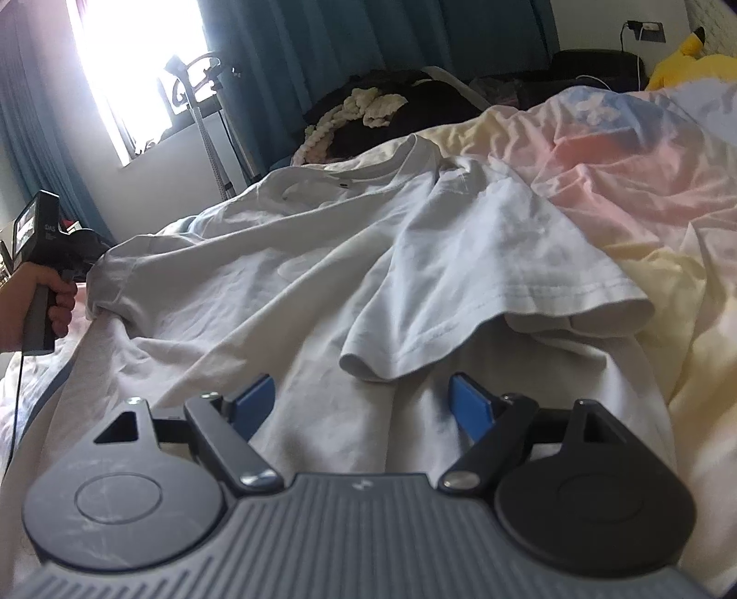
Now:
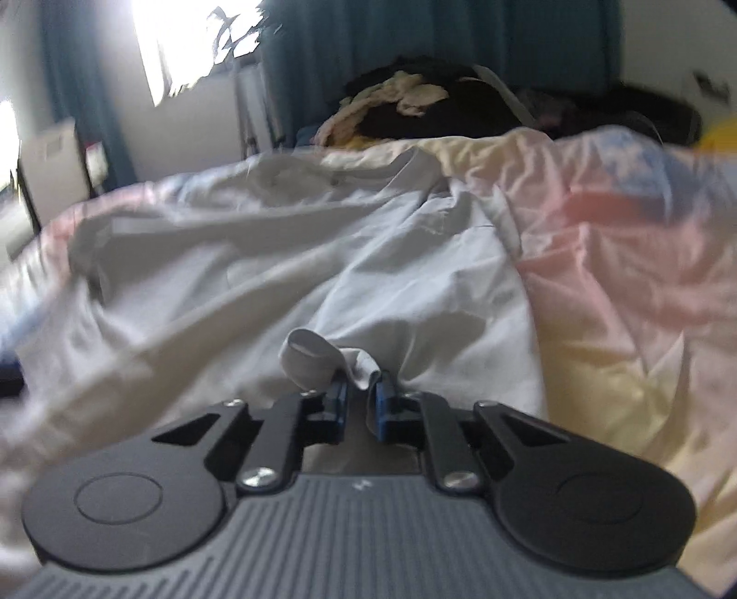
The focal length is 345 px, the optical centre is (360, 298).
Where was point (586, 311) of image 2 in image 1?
[610, 223]
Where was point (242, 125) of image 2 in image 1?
[216, 170]
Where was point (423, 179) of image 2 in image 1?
[429, 161]
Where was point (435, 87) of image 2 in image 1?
[393, 96]
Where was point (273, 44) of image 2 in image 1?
[231, 88]
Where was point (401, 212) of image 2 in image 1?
[422, 189]
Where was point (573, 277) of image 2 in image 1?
[587, 204]
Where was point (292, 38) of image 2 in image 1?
[245, 78]
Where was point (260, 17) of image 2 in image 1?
[213, 65]
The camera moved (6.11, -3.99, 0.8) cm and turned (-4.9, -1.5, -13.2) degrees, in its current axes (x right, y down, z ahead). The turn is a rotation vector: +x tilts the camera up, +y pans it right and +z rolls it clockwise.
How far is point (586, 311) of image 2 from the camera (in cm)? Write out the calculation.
Match in image 1: (610, 223)
Lens distortion: too large to triangulate
Estimated depth ≈ 20.6 cm
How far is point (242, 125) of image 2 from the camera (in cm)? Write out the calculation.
Match in image 1: (216, 170)
Lens distortion: too large to triangulate
Estimated depth ≈ 112.7 cm
